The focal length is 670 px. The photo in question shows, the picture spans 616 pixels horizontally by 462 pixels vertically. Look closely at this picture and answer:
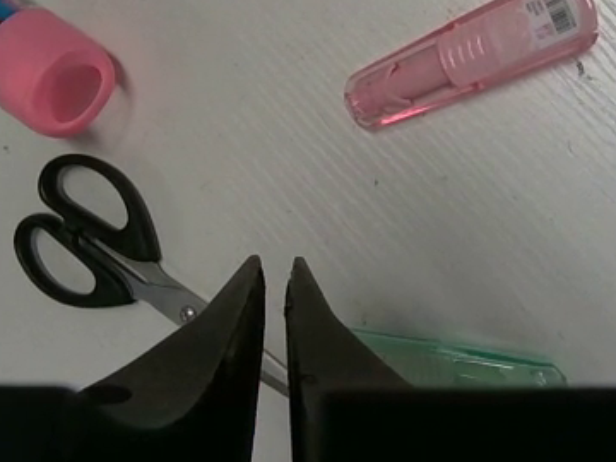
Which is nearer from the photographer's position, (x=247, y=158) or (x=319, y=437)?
(x=319, y=437)

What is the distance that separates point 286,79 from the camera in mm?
251

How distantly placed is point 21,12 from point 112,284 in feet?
0.37

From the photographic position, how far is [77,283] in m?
0.29

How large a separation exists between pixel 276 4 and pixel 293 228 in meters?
0.09

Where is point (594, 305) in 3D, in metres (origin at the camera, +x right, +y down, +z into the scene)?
(0.096, 0.025, 0.226)

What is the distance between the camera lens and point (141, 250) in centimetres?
27.4

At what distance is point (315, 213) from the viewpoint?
0.833 ft

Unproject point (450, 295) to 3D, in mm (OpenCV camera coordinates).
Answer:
(51, 23, 241)

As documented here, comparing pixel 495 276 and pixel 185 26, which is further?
pixel 185 26

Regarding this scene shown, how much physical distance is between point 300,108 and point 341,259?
0.192ft

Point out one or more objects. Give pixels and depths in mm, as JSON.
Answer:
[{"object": "scissors", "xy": [89, 240], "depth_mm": 284}, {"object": "pale green tube", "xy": [457, 360], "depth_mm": 237}, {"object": "pink tube", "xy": [474, 52], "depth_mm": 215}]

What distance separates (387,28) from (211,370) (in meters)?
0.18

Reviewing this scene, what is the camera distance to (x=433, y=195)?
0.783 feet

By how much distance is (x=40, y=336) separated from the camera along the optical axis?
1.000 feet

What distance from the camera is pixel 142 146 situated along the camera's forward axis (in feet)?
0.90

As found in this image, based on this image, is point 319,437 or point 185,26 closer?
point 319,437

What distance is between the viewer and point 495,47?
21.2cm
